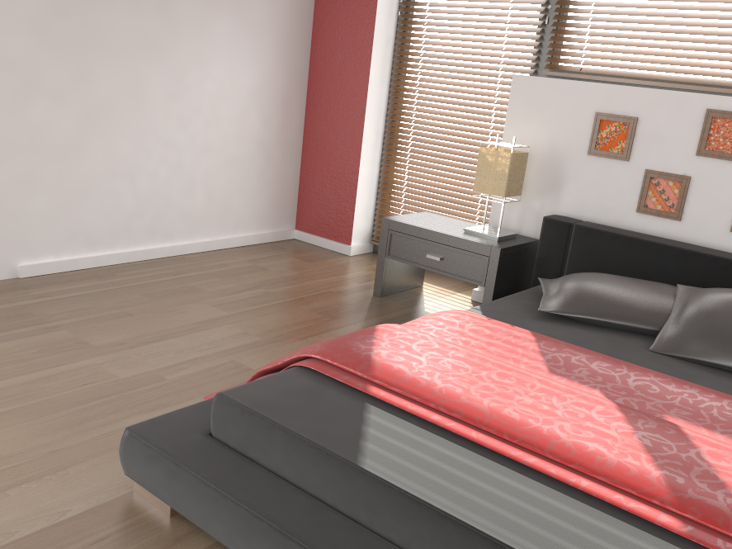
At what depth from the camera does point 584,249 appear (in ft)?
11.1

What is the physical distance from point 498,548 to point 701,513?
1.47ft

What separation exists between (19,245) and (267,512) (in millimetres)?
2470

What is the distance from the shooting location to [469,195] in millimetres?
4266

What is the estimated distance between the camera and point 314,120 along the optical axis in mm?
4714

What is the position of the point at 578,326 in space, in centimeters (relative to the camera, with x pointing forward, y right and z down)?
(275, 80, 20)

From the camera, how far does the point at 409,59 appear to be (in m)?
4.41

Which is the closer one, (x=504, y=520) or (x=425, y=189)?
(x=504, y=520)

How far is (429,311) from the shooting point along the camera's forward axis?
3737 mm

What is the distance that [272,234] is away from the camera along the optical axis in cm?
478

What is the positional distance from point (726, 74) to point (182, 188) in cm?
282

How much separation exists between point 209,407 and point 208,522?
16.2 inches

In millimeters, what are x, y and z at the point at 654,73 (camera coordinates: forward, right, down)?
(3560, 1393, -966)

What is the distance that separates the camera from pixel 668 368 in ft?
7.93

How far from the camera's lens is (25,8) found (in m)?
3.25

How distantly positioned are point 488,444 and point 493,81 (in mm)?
2818

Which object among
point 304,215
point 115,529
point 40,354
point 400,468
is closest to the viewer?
point 400,468

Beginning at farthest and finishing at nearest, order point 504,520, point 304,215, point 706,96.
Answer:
point 304,215
point 706,96
point 504,520

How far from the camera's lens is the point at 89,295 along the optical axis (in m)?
3.40

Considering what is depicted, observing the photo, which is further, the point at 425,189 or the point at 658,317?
the point at 425,189

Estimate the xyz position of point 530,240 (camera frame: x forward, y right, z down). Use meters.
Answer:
(3.64, 0.81, -0.17)

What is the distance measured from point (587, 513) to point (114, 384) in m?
1.69

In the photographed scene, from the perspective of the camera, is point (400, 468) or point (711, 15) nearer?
point (400, 468)
